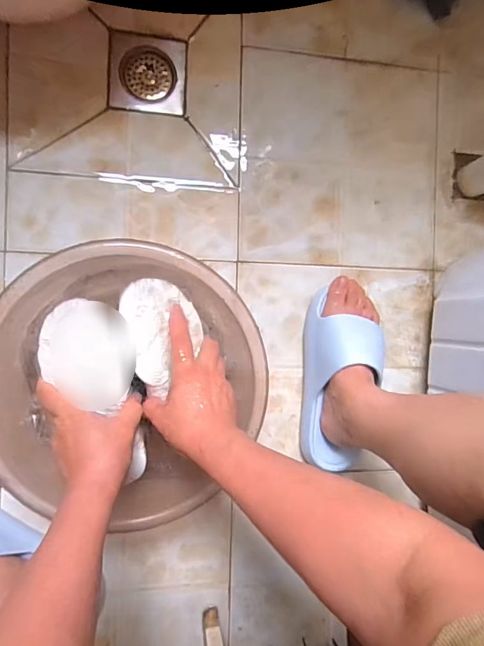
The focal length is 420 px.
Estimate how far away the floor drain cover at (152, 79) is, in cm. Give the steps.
Edge pixels: (146, 35), (146, 112)
True span ≈ 10.5 cm
Span in the image = 112 - 35 = 77 px
Distance from the camera = focal length * true span / span in the image = 420 * 10.5 / 77 = 57.3 cm
